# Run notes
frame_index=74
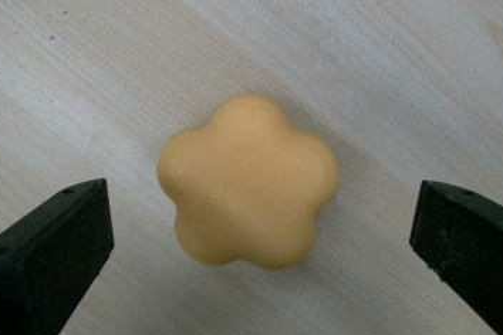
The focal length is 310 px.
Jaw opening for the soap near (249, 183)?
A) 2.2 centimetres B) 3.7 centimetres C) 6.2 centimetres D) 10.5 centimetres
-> C
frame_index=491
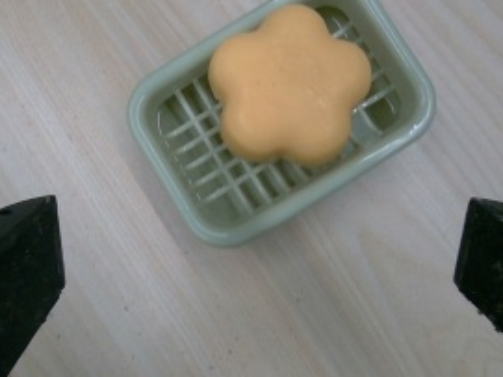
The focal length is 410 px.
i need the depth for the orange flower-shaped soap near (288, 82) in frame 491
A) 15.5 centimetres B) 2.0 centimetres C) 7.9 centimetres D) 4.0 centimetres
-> A
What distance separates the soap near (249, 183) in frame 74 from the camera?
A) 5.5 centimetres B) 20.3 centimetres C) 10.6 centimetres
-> C
